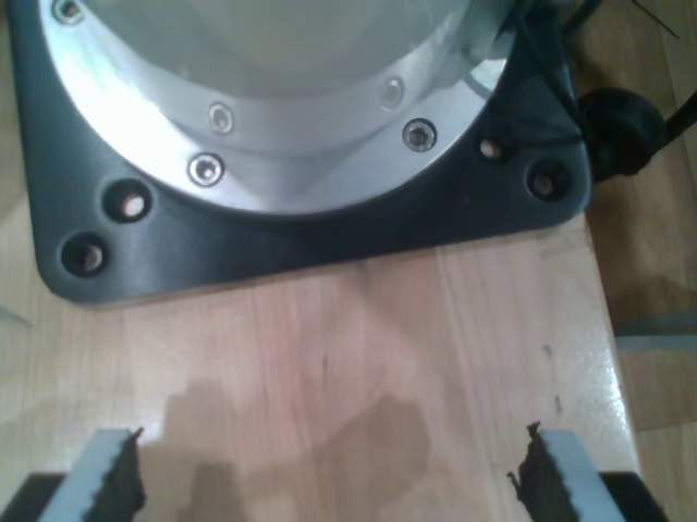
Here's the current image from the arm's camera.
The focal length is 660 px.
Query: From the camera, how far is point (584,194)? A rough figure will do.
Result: ~7 inches
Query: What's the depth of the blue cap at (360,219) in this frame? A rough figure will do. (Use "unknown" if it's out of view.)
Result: unknown
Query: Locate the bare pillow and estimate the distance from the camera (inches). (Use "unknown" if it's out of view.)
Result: unknown
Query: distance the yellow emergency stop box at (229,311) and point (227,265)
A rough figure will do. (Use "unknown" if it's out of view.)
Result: unknown
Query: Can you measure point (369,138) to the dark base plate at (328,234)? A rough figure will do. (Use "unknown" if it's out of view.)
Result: ~1 inch
